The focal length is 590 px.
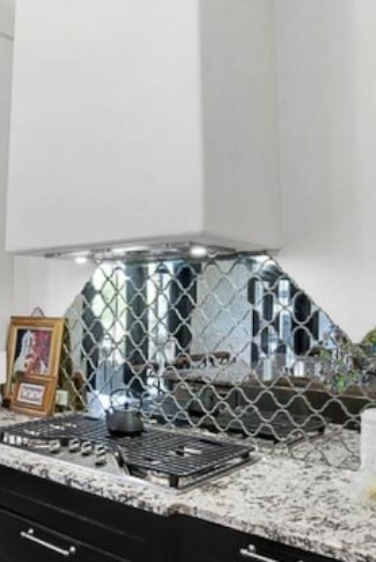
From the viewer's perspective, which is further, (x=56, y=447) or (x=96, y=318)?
(x=96, y=318)

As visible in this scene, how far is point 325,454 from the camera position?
204 cm

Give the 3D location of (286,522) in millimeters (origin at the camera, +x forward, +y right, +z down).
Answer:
(1446, 231, 591)

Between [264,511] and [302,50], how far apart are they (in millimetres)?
1587

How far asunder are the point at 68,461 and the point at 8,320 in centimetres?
131

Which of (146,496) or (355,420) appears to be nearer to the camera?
(146,496)

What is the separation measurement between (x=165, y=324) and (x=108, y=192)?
2.36ft

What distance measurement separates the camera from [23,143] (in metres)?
2.26

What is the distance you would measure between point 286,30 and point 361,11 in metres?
0.26

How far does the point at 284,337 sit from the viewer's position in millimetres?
2185

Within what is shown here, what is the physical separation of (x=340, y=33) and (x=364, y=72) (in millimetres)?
171

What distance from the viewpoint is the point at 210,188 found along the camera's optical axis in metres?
1.83

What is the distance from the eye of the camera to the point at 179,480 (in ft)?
5.42

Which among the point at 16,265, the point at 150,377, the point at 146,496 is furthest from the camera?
the point at 16,265

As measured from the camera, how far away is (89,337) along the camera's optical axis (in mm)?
2715

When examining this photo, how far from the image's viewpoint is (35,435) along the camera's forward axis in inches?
83.1

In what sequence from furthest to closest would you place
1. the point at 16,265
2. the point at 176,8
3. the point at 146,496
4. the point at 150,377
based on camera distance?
1. the point at 16,265
2. the point at 150,377
3. the point at 176,8
4. the point at 146,496

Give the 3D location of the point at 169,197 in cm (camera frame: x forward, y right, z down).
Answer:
(184, -7, -25)

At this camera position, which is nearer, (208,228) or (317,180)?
(208,228)

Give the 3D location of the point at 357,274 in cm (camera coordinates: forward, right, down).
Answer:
(208, 55, -1)

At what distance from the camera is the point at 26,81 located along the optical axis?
89.5 inches

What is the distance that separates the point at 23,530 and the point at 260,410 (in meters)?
0.97

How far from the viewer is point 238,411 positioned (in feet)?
7.53
